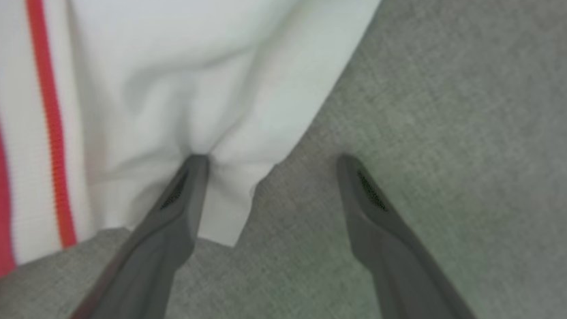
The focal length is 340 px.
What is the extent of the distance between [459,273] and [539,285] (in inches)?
1.66

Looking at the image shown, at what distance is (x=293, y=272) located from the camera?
0.338 feet

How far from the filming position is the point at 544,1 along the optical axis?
8.3cm

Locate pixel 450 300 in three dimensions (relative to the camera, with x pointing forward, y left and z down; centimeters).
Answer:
(6.5, -3.2, 2.7)

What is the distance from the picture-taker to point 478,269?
117mm

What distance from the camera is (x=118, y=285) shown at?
6.5 centimetres

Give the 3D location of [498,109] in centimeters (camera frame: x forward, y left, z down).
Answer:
(9.3, -5.9, -1.4)

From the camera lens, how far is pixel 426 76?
0.288 ft

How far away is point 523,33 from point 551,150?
4.1 centimetres

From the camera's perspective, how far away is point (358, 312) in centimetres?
11.3

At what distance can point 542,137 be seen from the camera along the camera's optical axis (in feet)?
0.33

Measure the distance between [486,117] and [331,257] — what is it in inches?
2.34

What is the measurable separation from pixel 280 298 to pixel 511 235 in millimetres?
80

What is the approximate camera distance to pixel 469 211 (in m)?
0.10

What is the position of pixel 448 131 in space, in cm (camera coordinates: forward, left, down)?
(9.2, -4.5, -0.8)

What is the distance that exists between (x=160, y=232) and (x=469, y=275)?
0.10 metres

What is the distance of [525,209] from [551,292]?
5.1cm

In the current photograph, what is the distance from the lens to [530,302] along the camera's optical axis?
0.436 ft
